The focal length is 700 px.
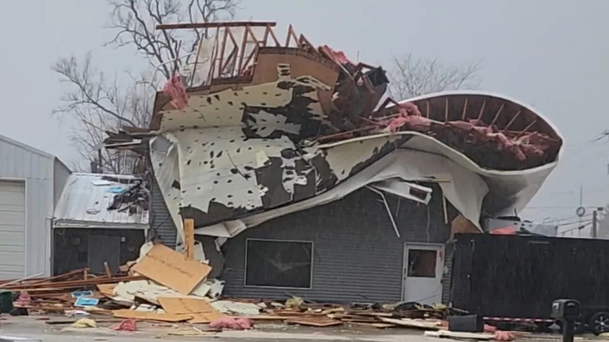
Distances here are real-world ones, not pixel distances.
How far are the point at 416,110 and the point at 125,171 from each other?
23841 millimetres

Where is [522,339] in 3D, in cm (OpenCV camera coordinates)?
(438, 339, 1398)

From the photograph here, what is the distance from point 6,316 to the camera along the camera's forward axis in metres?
14.5

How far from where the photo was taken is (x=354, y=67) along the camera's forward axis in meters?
16.4

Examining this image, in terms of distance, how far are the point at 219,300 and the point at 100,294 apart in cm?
282

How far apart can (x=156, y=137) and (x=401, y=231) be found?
7.04m

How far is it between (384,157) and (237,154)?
12.1 feet

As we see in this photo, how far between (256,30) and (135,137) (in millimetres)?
4803

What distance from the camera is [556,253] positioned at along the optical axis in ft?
50.2

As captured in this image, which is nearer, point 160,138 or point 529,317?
point 529,317

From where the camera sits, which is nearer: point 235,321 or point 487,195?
point 235,321

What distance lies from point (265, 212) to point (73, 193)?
6.61 meters

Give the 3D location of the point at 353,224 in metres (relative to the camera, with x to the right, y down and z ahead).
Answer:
(1.28, 1.39, 18.11)

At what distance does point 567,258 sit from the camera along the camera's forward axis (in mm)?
15305

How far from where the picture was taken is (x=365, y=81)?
1644cm

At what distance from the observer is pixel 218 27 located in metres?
17.5

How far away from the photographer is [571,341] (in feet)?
22.4

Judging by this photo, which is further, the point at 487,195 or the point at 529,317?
the point at 487,195

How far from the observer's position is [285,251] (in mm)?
18125

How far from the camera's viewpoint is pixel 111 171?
41.5m

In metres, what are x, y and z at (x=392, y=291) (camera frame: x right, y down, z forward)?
(2.29, 3.16, 18.19)
